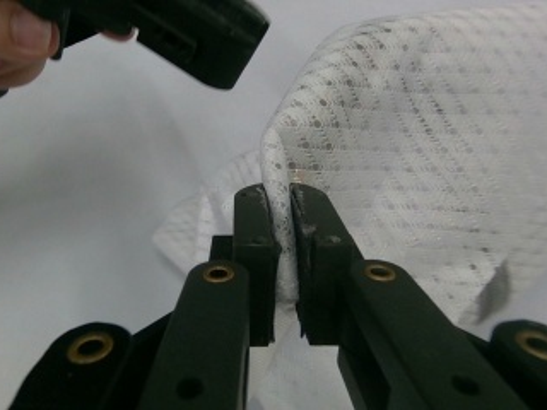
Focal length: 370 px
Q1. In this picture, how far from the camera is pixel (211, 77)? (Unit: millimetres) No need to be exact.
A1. about 137mm

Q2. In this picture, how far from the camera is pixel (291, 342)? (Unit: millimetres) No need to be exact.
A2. about 191mm

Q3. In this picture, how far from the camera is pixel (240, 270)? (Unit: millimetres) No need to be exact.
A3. about 72mm

